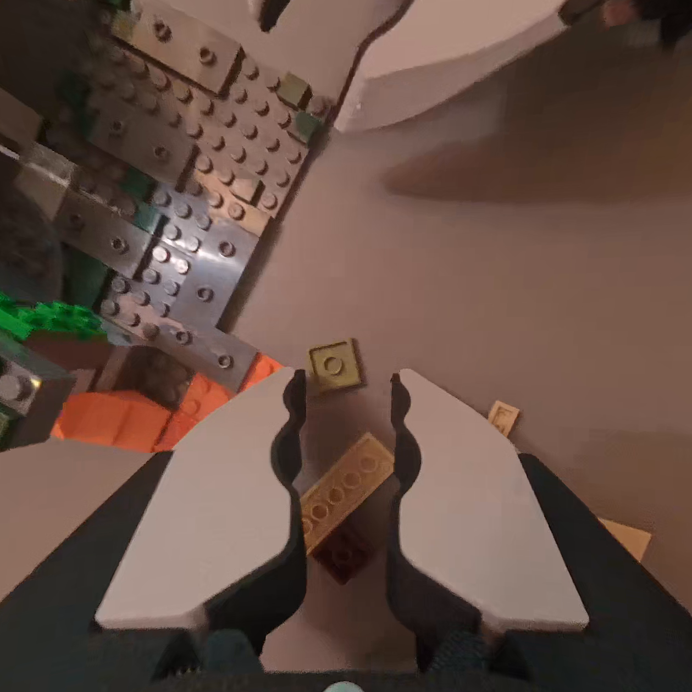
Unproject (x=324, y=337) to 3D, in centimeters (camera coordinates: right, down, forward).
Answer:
(-0.7, -0.1, 15.3)

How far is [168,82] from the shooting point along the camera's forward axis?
157mm

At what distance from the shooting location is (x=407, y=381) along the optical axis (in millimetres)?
117

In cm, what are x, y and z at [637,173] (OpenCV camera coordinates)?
(9.1, -5.1, 14.6)

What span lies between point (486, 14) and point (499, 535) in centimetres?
9.8

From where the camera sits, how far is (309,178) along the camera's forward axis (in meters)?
0.15

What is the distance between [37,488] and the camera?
15.8 cm

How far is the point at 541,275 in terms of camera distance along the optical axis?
14.7cm

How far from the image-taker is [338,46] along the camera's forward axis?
15.6cm

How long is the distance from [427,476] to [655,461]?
0.10 meters

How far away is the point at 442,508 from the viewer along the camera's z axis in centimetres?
7.7

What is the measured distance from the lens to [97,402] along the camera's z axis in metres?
0.13

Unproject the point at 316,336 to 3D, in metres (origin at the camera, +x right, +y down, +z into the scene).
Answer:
(-0.010, -0.001, 0.153)

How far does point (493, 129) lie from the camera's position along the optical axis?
15.1 cm
